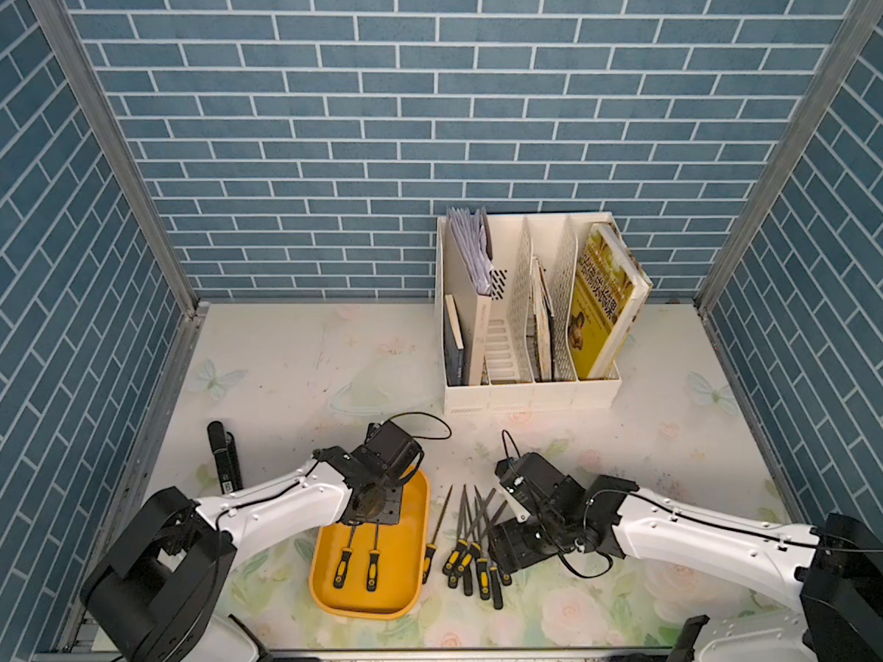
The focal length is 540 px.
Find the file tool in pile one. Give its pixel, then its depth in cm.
(462, 548), 86.7 cm
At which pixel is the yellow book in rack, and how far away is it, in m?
(612, 289), 0.938 m
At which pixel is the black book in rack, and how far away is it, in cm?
(456, 359), 93.3 cm
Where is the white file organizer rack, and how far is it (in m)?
(530, 305), 0.932 m
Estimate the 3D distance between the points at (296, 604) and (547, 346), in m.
0.597
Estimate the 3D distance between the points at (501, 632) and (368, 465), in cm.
34.2
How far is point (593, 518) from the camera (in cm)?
59.6
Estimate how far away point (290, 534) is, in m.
0.557
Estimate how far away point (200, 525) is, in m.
0.473
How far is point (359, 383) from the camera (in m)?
1.092
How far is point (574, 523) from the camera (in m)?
0.619
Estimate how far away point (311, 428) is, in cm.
103.2
